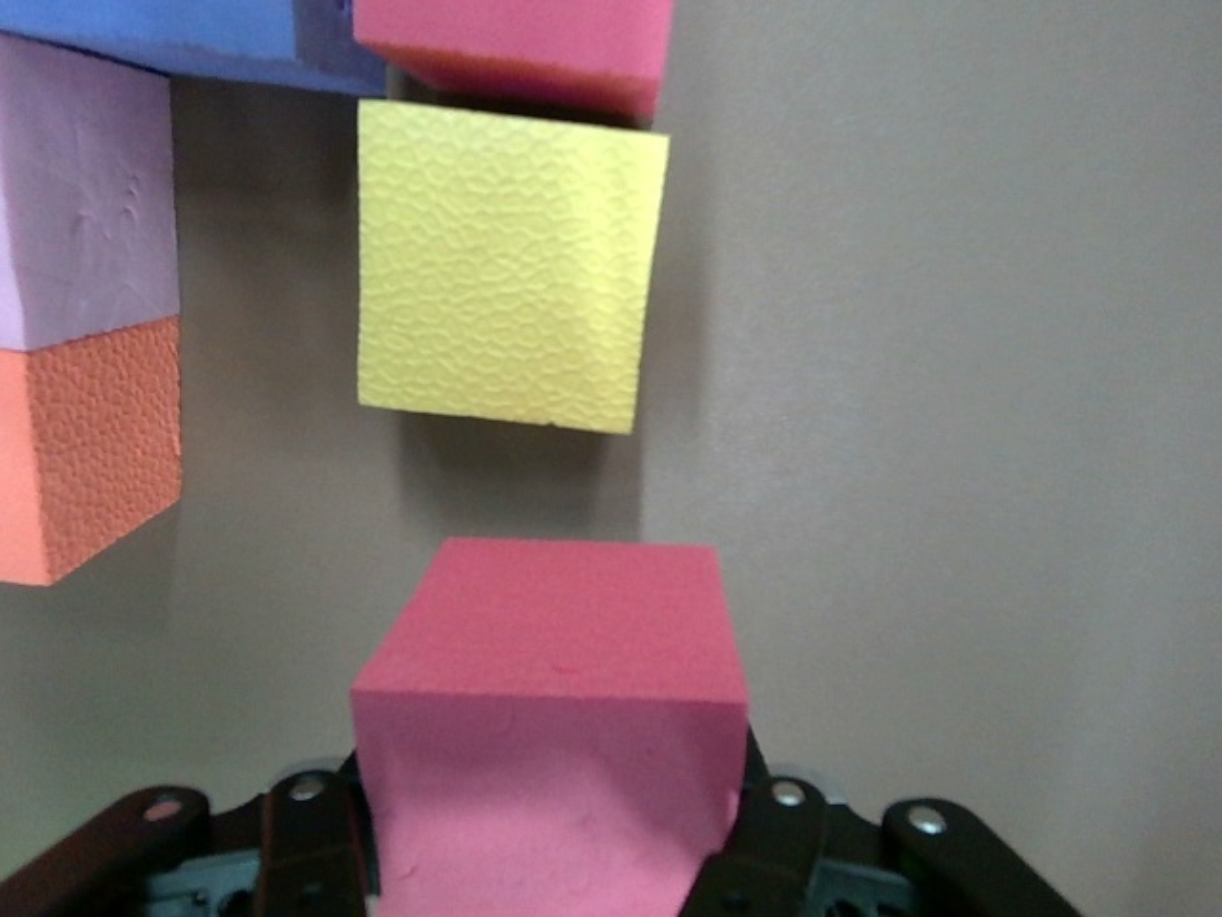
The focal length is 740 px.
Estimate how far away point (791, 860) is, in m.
0.093
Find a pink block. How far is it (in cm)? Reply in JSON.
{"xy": [548, 707], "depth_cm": 10.8}
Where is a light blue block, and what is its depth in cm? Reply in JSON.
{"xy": [287, 42], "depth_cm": 13.7}
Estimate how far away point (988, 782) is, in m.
0.262
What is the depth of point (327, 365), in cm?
21.7
